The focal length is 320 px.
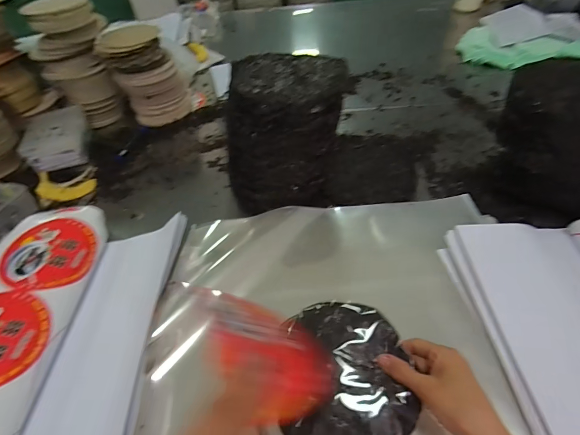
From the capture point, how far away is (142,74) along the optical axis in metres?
0.777

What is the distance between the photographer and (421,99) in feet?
2.938

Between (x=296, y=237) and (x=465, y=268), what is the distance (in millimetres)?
266

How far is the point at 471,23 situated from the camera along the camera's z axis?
130.2cm

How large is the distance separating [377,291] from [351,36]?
5.093 feet

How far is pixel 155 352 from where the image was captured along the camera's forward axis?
1.399ft

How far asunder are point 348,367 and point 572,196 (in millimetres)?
472

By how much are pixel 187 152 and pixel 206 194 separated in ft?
0.554

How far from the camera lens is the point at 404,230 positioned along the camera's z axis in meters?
0.561

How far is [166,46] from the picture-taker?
932mm

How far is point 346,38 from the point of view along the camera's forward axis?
1662 millimetres

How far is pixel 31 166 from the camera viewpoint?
2.437 ft

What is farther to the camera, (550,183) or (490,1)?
(490,1)

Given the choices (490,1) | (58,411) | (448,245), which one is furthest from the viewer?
(490,1)

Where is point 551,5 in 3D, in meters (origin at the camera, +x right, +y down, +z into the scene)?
(0.978, -0.794, 1.213)

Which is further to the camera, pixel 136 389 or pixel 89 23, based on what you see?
pixel 89 23

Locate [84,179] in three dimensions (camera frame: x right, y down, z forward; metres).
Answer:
(-0.465, -0.087, 0.732)

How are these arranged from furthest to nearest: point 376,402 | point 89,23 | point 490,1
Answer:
point 490,1, point 89,23, point 376,402

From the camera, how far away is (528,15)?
1.097 meters

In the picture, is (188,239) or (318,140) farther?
(188,239)

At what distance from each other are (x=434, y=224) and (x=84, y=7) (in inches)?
35.23

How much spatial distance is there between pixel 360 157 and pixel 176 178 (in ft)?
1.363

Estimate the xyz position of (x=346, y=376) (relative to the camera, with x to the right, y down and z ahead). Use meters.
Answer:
(0.063, 0.176, 0.359)
